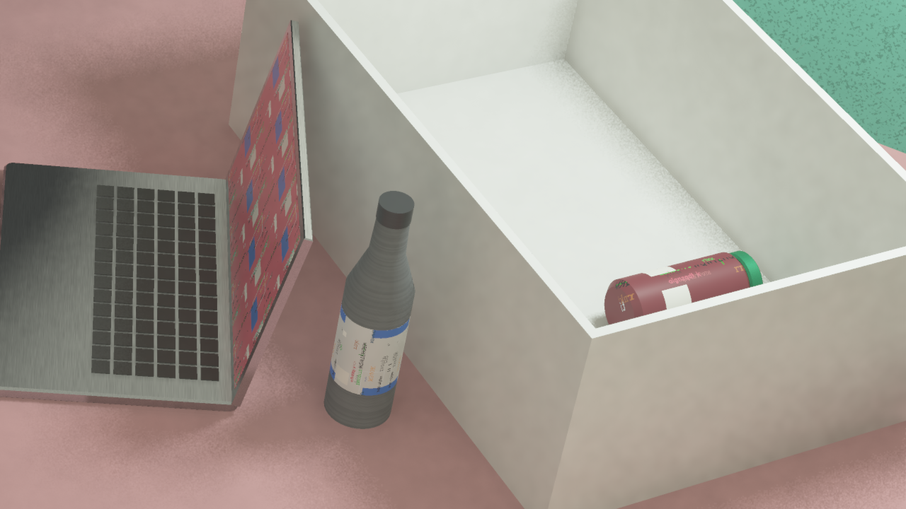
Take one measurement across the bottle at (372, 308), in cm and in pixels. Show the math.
Actual size ≈ 5.9 cm
Opposite edges: (342, 303), (410, 316)
Size in the image = √((410 - 342)² + (316 - 303)²) = 69 px
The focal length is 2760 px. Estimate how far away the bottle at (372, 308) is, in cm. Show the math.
Distance = focal length × actual size / size in the image = 2760 × 5.9 / 69 = 236.0 cm
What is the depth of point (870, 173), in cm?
249.4
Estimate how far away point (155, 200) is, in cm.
259.2
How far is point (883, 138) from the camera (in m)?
3.24
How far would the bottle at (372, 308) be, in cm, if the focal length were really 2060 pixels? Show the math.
Distance = focal length × actual size / size in the image = 2060 × 5.9 / 69 = 176.1 cm
